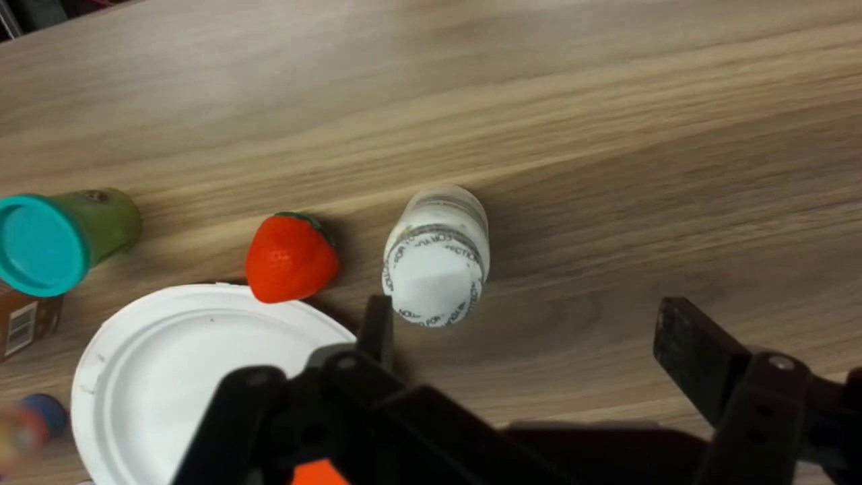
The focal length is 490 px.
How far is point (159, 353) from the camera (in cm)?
31.1
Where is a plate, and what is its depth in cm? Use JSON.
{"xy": [169, 364], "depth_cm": 31.4}
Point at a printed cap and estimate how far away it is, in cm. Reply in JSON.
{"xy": [434, 279], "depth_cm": 19.1}
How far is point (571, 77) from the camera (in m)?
0.242
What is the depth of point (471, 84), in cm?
24.7
